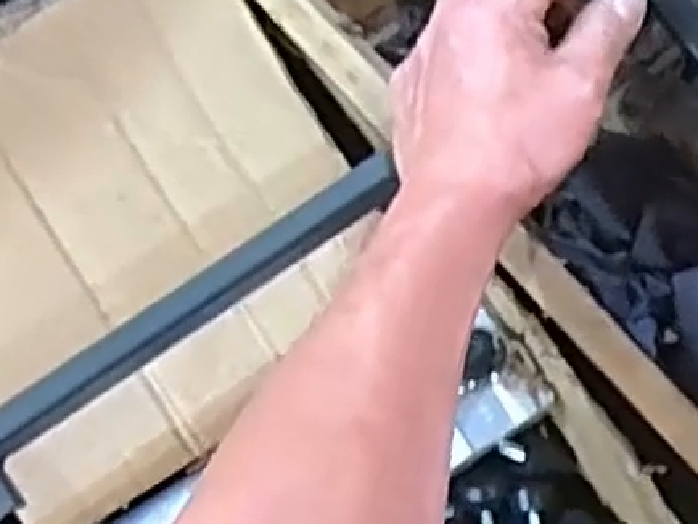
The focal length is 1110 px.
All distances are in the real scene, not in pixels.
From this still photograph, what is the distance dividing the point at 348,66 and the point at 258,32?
60mm

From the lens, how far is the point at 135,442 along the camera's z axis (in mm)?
627

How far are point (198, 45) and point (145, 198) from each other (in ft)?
0.293

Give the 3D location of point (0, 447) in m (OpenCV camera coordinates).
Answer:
(-0.157, 0.084, 0.516)

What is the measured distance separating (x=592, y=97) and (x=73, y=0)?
31.3 centimetres

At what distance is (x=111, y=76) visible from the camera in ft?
2.085

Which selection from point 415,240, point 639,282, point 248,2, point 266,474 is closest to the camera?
point 266,474

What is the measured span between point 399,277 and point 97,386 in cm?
17.5

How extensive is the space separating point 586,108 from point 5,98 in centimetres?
33.8

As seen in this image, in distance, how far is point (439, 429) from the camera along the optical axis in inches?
15.99

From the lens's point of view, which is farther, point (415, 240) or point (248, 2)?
point (248, 2)

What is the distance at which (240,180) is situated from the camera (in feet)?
2.058

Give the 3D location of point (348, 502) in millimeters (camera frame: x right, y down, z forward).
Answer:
(0, 76, 352)

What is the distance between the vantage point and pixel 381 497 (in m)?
0.366

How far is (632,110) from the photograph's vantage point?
577 millimetres

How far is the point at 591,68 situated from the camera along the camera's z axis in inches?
18.51

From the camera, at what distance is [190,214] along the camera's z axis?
631 mm

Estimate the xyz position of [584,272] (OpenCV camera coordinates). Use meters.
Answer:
(0.122, 0.005, 0.569)

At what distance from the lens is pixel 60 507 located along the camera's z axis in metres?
0.614

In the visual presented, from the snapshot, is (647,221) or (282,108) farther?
(282,108)

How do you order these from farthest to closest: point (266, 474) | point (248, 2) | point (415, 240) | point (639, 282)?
point (248, 2) > point (639, 282) > point (415, 240) > point (266, 474)

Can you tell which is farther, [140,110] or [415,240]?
[140,110]

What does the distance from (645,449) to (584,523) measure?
9.5 cm
